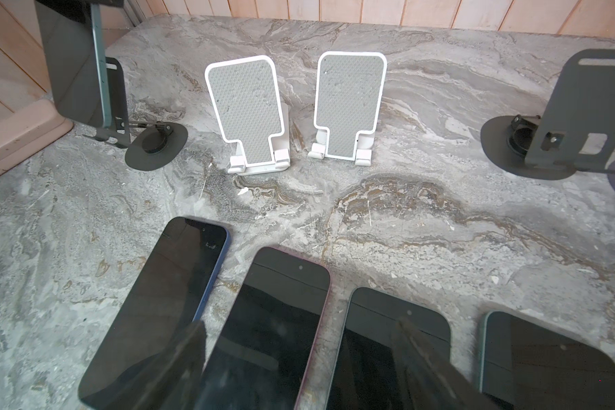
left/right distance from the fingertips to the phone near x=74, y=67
left: 21.8 centimeters
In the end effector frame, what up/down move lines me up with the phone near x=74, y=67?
up: 9.5 centimeters
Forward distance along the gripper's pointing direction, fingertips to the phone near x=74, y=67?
~19.9 centimeters
